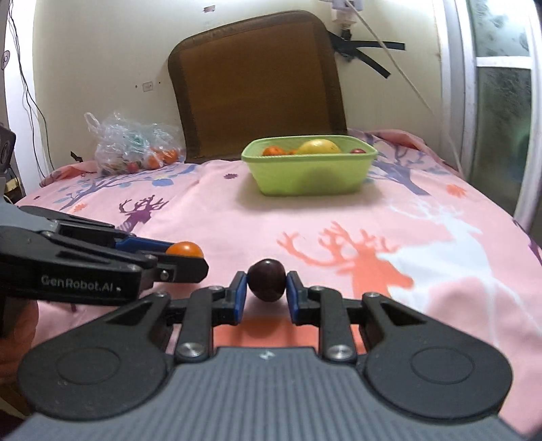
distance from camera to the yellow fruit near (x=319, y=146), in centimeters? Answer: 28.9 centimeters.
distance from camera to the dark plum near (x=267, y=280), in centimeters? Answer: 12.9 centimeters.
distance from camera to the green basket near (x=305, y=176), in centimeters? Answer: 28.8 centimeters.
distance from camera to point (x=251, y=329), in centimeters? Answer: 14.6 centimeters.
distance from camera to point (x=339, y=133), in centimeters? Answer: 52.6 centimeters.
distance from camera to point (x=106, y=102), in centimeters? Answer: 57.4 centimeters.
